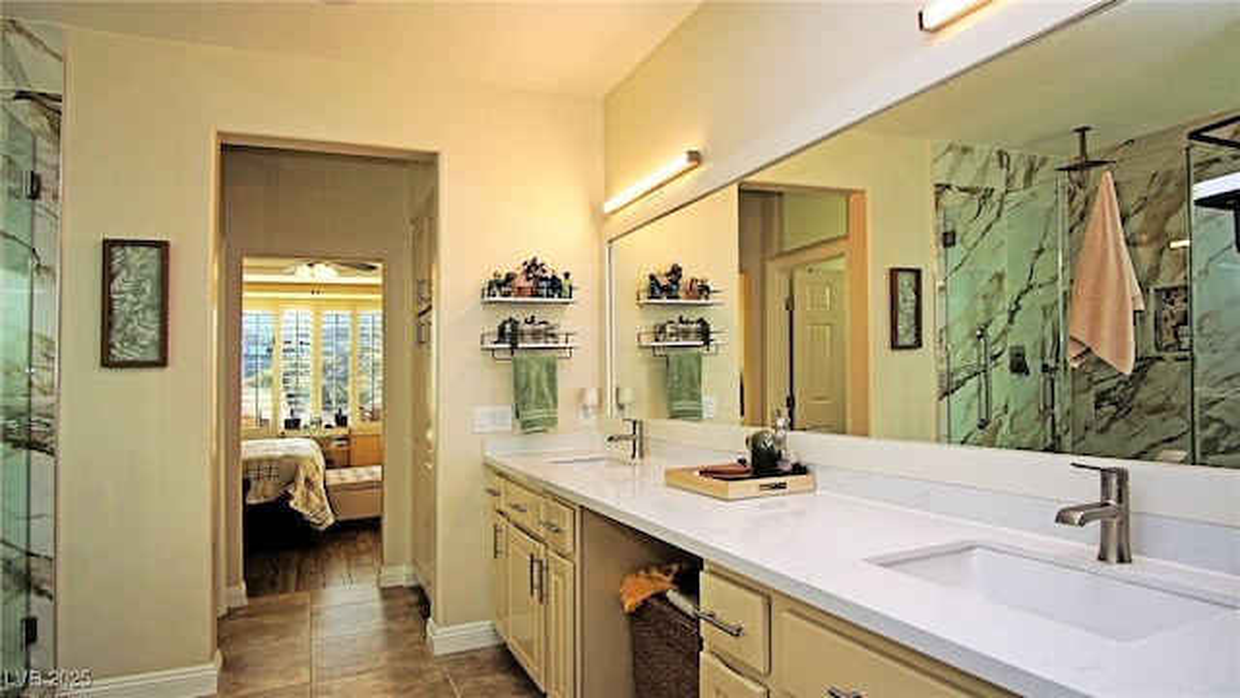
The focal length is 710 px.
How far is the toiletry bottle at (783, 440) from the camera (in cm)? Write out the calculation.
Opposite edges: (780, 408), (786, 471)
Real size ≈ 20.4 cm
Apparent size = sqrt((786 - 780)^2 + (471 - 408)^2) = 63 px
Depth = focal length * real size / apparent size = 710 * 20.4 / 63 = 229.9 cm
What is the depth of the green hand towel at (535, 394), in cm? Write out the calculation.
Opposite edges: (534, 355), (535, 432)
Real size ≈ 37.2 cm
Apparent size = sqrt((535 - 534)^2 + (432 - 355)^2) = 77 px
Depth = focal length * real size / apparent size = 710 * 37.2 / 77 = 343.0 cm
